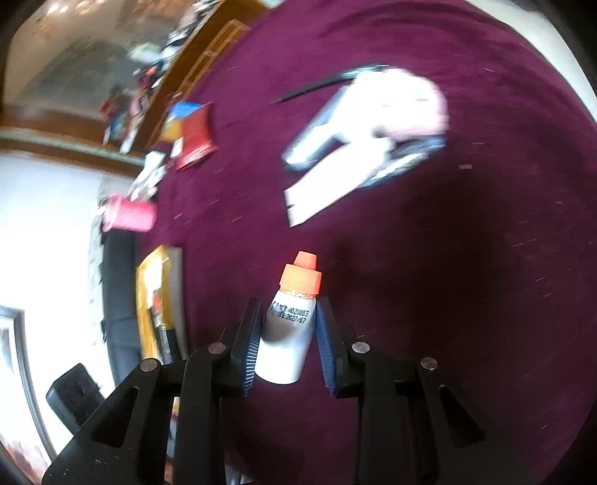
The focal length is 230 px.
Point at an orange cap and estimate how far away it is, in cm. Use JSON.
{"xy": [301, 279], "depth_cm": 11.8}
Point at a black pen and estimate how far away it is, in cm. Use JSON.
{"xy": [328, 81], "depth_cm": 19.1}
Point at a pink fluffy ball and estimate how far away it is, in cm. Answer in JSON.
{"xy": [414, 108], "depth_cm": 10.7}
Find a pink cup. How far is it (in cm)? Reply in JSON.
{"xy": [128, 214], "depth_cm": 48.3}
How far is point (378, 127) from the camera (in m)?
0.125
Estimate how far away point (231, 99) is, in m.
0.344
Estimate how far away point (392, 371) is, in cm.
6.4
